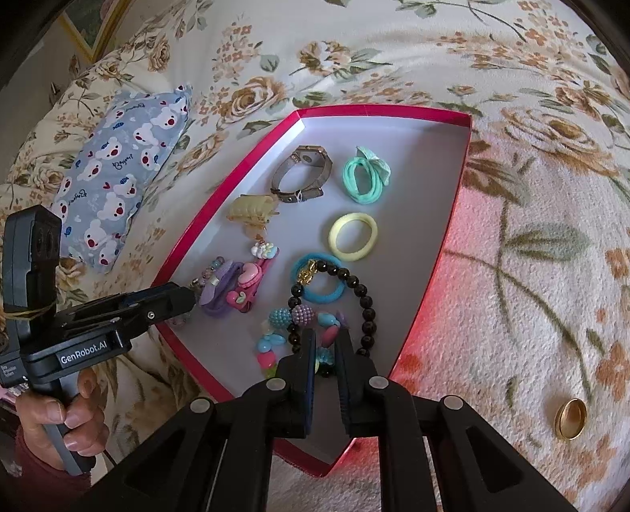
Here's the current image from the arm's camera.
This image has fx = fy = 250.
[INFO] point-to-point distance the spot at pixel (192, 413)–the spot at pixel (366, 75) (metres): 0.467
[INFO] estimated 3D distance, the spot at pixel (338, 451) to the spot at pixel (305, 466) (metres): 0.025
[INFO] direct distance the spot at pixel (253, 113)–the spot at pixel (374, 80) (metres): 0.238
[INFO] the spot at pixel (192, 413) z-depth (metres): 0.058
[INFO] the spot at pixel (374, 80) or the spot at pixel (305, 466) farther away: spot at pixel (374, 80)
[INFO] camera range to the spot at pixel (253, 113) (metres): 0.422
